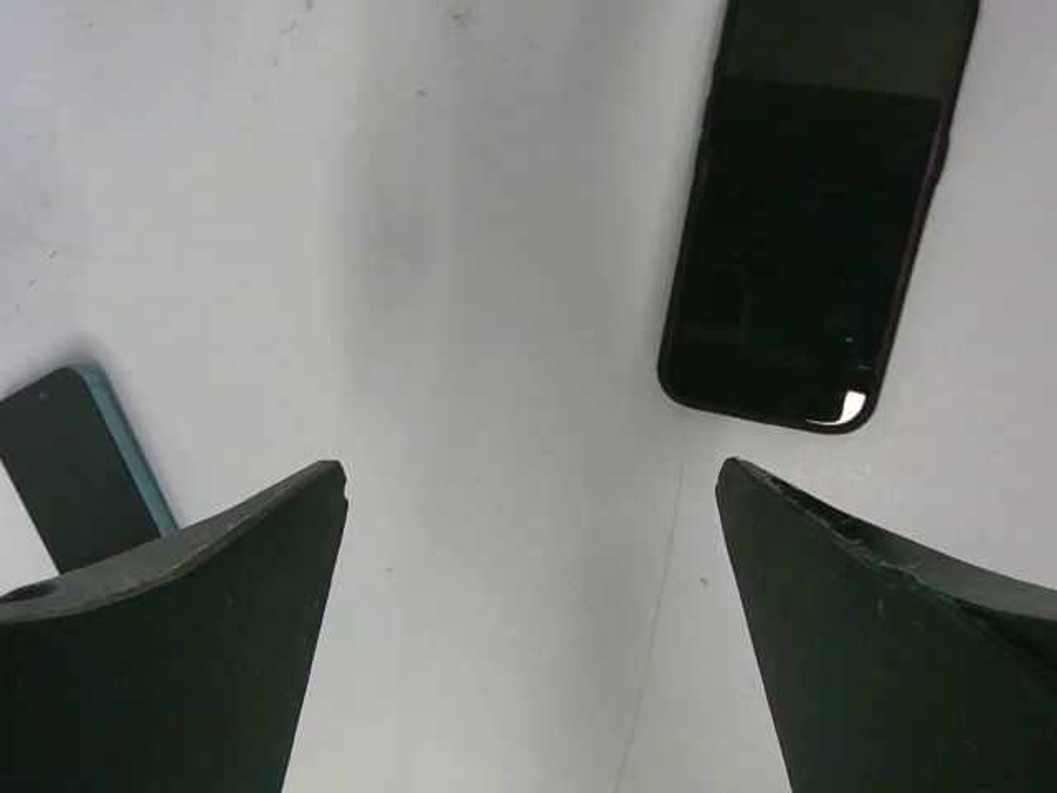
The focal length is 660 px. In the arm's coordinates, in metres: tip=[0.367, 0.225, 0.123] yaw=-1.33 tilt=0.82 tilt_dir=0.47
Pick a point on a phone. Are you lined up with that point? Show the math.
Phone: pixel (831, 99)
Going straight down, the gripper lands at: (599, 410)
Error right in the picture ≈ 0.078 m
Error up in the picture ≈ 0.104 m
Picture right, in the arm's axes = (cos(yaw), sin(yaw)) = (cos(-1.33), sin(-1.33)) = (0.238, -0.971)
Picture up, in the arm's axes = (-sin(yaw), cos(yaw)) = (0.971, 0.238)
Move = error right × picture right + error up × picture up = 0.078 × (0.238, -0.971) + 0.104 × (0.971, 0.238) = (0.120, -0.051) m
New position = tip + move = (0.367, 0.225) + (0.120, -0.051) = (0.487, 0.174) m
Length of the move = √(0.120² + (-0.051)²) = 0.130 m
Lined up (within 0.02 m)? 0.130 ≥ 0.02, so no
